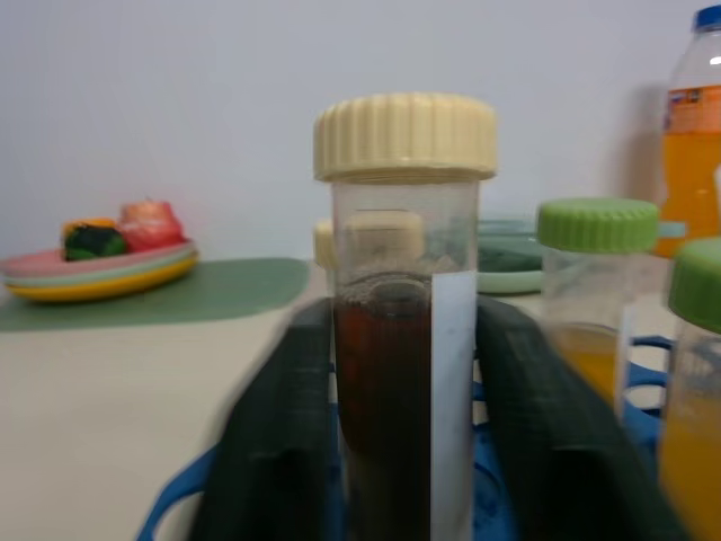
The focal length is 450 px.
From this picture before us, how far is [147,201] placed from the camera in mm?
565

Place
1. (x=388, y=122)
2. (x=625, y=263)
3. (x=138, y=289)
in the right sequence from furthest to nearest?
1. (x=138, y=289)
2. (x=625, y=263)
3. (x=388, y=122)

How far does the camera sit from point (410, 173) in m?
0.075

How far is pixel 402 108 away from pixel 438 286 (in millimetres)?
31

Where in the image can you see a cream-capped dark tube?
(404, 293)

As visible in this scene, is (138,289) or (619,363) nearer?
(619,363)

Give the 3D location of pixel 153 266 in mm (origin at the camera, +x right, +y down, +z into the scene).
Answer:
(-212, -5, 458)

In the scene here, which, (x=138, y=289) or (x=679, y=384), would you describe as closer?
(x=679, y=384)

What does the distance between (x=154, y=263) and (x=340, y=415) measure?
425 millimetres

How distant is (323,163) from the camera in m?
0.082

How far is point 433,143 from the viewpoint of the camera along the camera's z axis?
7.3cm

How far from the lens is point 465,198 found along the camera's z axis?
0.271 feet

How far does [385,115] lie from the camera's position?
0.236 ft

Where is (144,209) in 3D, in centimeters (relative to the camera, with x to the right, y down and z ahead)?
(-25.5, -7.5, 52.8)

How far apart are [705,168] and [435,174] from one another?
0.515m

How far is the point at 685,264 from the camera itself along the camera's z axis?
0.082 metres

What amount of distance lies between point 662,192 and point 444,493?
1.755 feet

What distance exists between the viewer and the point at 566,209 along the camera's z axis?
0.423 ft
